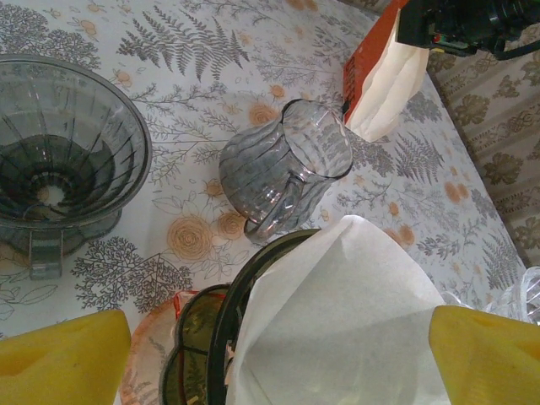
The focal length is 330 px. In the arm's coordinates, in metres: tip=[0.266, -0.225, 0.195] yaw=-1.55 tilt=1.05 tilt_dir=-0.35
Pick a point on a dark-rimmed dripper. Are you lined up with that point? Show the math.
Dark-rimmed dripper: at (232, 313)
Going straight down, the gripper lands at: (182, 346)
Error right in the picture ≈ -0.007 m (measured parallel to the ground, though from here the point appears right of the landing spot)
Error up in the picture ≈ 0.004 m
Picture right, in the arm's axes = (cos(yaw), sin(yaw)) = (cos(-1.55), sin(-1.55)) = (0.021, -1.000)
Picture up, in the arm's axes = (-sin(yaw), cos(yaw)) = (1.000, 0.021)
Move = error right * picture right + error up * picture up = -0.007 * (0.021, -1.000) + 0.004 * (1.000, 0.021) = (0.004, 0.007) m
Target = tip + move = (0.266, -0.225) + (0.004, 0.007) = (0.270, -0.218) m
Distance to move = sqrt(0.004^2 + 0.007^2) = 0.008 m
Lined up (within 0.02 m)? 0.008 < 0.02, so yes
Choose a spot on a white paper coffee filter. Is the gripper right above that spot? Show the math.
White paper coffee filter: at (346, 313)
Going straight down, the gripper lands at: (182, 346)
Error right in the picture ≈ 0.058 m
Error up in the picture ≈ 0.012 m
Picture right, in the arm's axes = (cos(yaw), sin(yaw)) = (cos(-1.55), sin(-1.55)) = (0.021, -1.000)
Picture up, in the arm's axes = (-sin(yaw), cos(yaw)) = (1.000, 0.021)
Move = error right * picture right + error up * picture up = 0.058 * (0.021, -1.000) + 0.012 * (1.000, 0.021) = (0.013, -0.058) m
Target = tip + move = (0.266, -0.225) + (0.013, -0.058) = (0.279, -0.283) m
Distance to move = sqrt(0.013^2 + (-0.058)^2) = 0.059 m
Lined up (within 0.02 m)? 0.059 >= 0.02, so no
